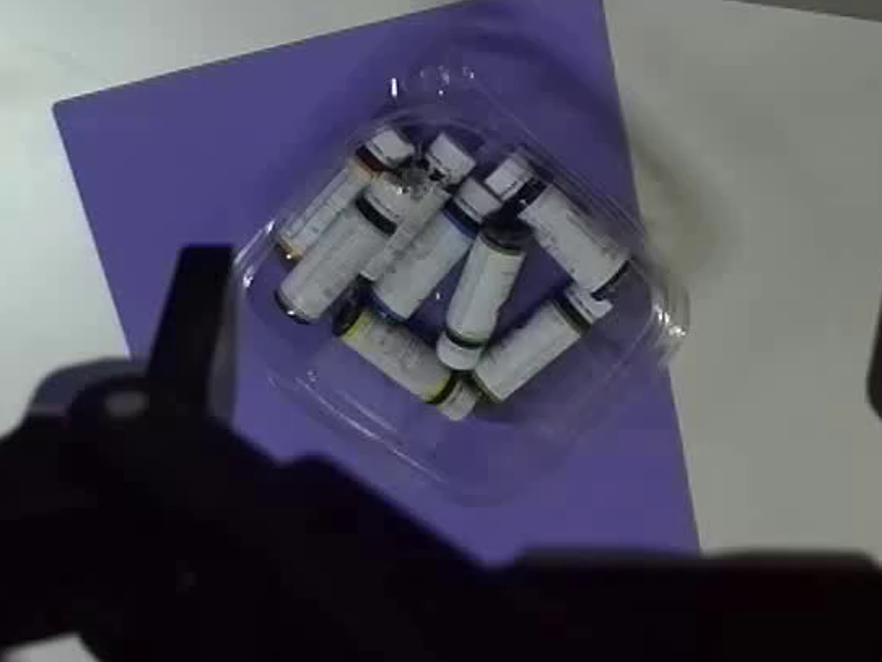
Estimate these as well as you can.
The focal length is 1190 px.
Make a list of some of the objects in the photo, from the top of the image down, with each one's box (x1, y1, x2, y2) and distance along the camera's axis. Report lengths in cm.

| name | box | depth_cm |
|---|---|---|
| clear plastic container | [234, 63, 688, 504] | 59.7 |
| small white bottle | [277, 127, 415, 262] | 54.1 |
| small white bottle | [360, 132, 475, 283] | 54.5 |
| small white bottle | [373, 153, 532, 320] | 55.2 |
| small white bottle | [277, 174, 417, 324] | 53.8 |
| small white bottle | [519, 184, 630, 294] | 54.8 |
| small white bottle | [436, 220, 529, 371] | 54.7 |
| small white bottle | [472, 285, 613, 402] | 56.9 |
| small white bottle | [340, 306, 478, 421] | 57.0 |

